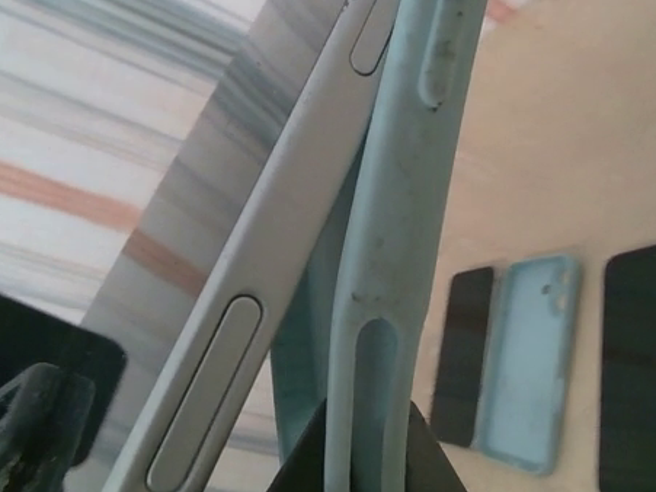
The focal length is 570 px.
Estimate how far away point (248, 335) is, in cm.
8.3
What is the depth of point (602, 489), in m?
0.320
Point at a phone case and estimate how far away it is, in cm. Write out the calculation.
Location: (522, 395)
Edges: (513, 465), (542, 258)
Apparent span = √((542 - 513)² + (465 - 258)²) = 209 px
Real span ≈ 14.9 cm
Distance from the camera = focal length × real span / apparent span = 570 × 14.9 / 209 = 40.6 cm
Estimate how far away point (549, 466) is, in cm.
36.4
